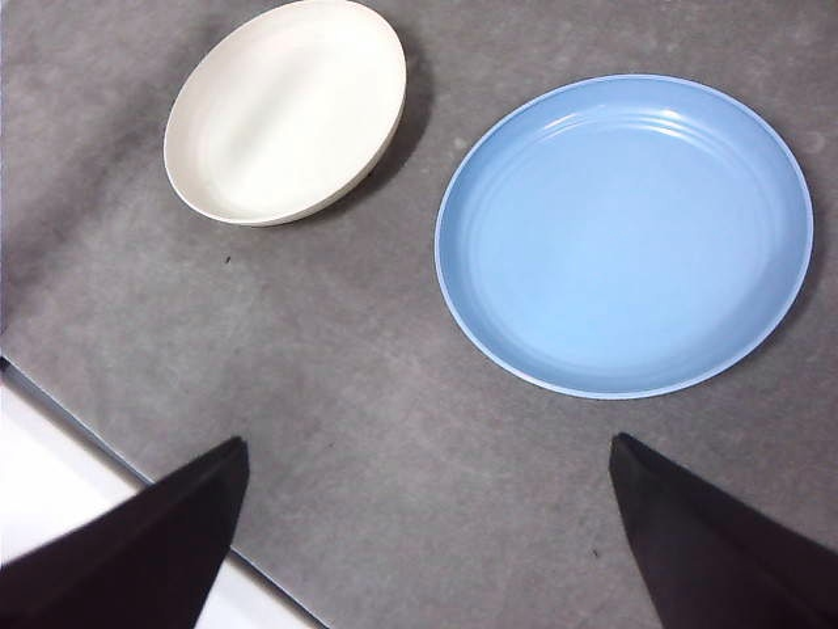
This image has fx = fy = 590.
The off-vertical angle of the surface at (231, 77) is 59 degrees.
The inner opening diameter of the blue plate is 19 centimeters.
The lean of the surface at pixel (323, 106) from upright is 81 degrees.
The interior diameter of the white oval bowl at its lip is 19 centimeters.
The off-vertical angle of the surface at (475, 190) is 49 degrees.
